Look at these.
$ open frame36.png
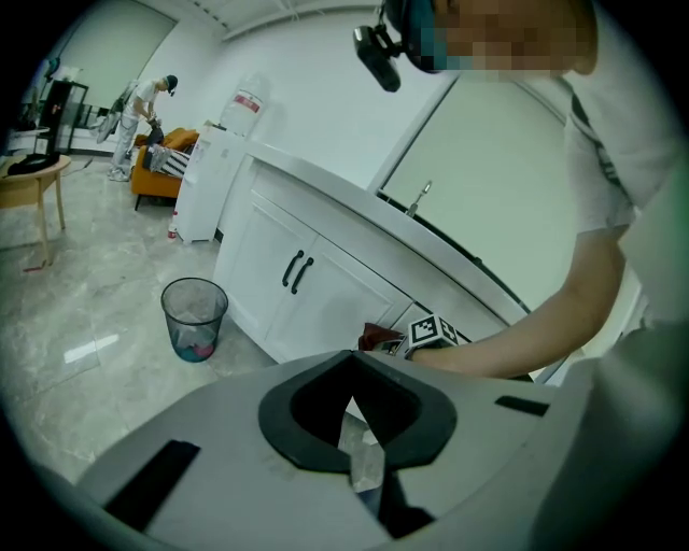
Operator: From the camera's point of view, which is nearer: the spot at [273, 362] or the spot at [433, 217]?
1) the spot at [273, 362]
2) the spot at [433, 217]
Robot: 1
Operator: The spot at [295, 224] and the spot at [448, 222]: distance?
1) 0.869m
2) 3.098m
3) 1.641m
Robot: 1
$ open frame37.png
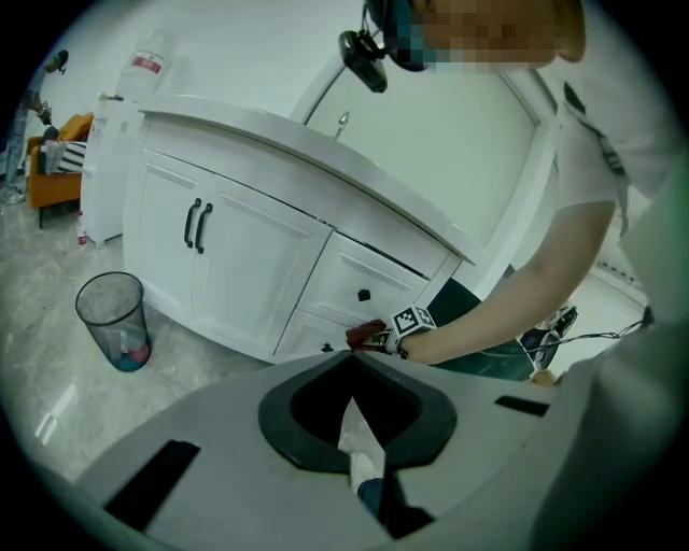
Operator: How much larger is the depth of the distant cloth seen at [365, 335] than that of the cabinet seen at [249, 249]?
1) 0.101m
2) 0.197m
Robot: 1
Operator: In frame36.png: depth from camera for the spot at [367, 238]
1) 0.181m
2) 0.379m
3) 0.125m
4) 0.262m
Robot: 2
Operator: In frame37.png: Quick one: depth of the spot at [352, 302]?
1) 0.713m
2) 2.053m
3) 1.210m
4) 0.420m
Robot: 4
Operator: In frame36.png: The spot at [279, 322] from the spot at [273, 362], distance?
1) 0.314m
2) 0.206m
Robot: 1
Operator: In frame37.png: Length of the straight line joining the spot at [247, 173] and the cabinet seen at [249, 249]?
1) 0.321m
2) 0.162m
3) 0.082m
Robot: 2
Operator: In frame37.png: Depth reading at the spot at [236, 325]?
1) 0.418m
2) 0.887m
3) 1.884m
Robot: 1
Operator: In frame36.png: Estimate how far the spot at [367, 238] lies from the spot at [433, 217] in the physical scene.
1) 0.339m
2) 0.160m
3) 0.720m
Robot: 3
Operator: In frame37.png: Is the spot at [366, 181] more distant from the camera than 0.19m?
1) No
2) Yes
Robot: 2
